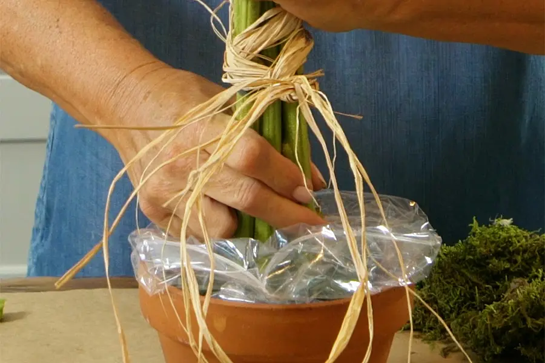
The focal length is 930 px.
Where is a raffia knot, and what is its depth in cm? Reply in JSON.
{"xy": [263, 66], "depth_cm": 55.3}
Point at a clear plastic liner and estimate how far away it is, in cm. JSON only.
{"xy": [298, 255], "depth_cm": 55.5}
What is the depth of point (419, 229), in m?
0.595
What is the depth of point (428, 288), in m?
0.730
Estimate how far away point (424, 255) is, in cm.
57.6
